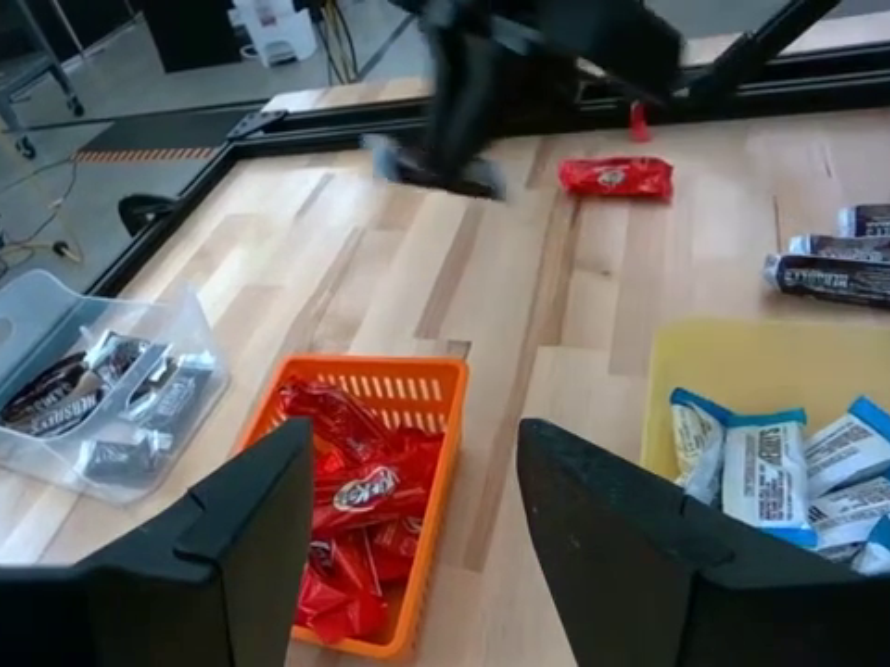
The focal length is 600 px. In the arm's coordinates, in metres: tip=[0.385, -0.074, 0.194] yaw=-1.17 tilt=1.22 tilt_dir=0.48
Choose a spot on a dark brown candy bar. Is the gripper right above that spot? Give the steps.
Dark brown candy bar: pixel (850, 280)
Where the gripper would land: below the picture
Gap right in the picture ≈ 0.237 m
Gap up in the picture ≈ 0.209 m
Picture right, in the arm's axes = (cos(yaw), sin(yaw)) = (cos(-1.17), sin(-1.17)) = (0.390, -0.921)
Picture up, in the arm's axes = (-sin(yaw), cos(yaw)) = (0.921, 0.390)
Move = gap right × picture right + gap up × picture up = 0.237 × (0.390, -0.921) + 0.209 × (0.921, 0.390) = (0.285, -0.137) m
Target = tip + move = (0.385, -0.074) + (0.285, -0.137) = (0.670, -0.211) m
Distance to move = √(0.285² + (-0.137)²) = 0.316 m
Lined up (within 0.02 m)? 0.316 ≥ 0.02, so no
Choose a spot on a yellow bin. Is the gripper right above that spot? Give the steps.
Yellow bin: pixel (768, 367)
Where the gripper would land: below the picture
Gap right in the picture ≈ 0.154 m
Gap up in the picture ≈ 0.135 m
Picture right, in the arm's axes = (cos(yaw), sin(yaw)) = (cos(-1.17), sin(-1.17)) = (0.390, -0.921)
Picture up, in the arm's axes = (-sin(yaw), cos(yaw)) = (0.921, 0.390)
Move = gap right × picture right + gap up × picture up = 0.154 × (0.390, -0.921) + 0.135 × (0.921, 0.390) = (0.184, -0.089) m
Target = tip + move = (0.385, -0.074) + (0.184, -0.089) = (0.569, -0.163) m
Distance to move = √(0.184² + (-0.089)²) = 0.204 m
Lined up (within 0.02 m)? 0.204 ≥ 0.02, so no
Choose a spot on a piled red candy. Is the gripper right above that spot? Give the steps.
Piled red candy: pixel (377, 462)
Where the gripper would land: below the picture
Gap right in the picture ≈ -0.039 m
Gap up in the picture ≈ 0.122 m
Picture right, in the arm's axes = (cos(yaw), sin(yaw)) = (cos(-1.17), sin(-1.17)) = (0.390, -0.921)
Picture up, in the arm's axes = (-sin(yaw), cos(yaw)) = (0.921, 0.390)
Move = gap right × picture right + gap up × picture up = -0.039 × (0.390, -0.921) + 0.122 × (0.921, 0.390) = (0.097, 0.083) m
Target = tip + move = (0.385, -0.074) + (0.097, 0.083) = (0.482, 0.009) m
Distance to move = √(0.097² + 0.083²) = 0.128 m
Lined up (within 0.02 m)? 0.128 ≥ 0.02, so no
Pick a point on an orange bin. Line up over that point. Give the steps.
Orange bin: pixel (408, 388)
Where the gripper would land: below the picture
Gap right in the picture ≈ -0.019 m
Gap up in the picture ≈ 0.167 m
Picture right, in the arm's axes = (cos(yaw), sin(yaw)) = (cos(-1.17), sin(-1.17)) = (0.390, -0.921)
Picture up, in the arm's axes = (-sin(yaw), cos(yaw)) = (0.921, 0.390)
Move = gap right × picture right + gap up × picture up = -0.019 × (0.390, -0.921) + 0.167 × (0.921, 0.390) = (0.146, 0.083) m
Target = tip + move = (0.385, -0.074) + (0.146, 0.083) = (0.531, 0.009) m
Distance to move = √(0.146² + 0.083²) = 0.168 m
Already lined up (within 0.02 m)? 0.168 ≥ 0.02, so no
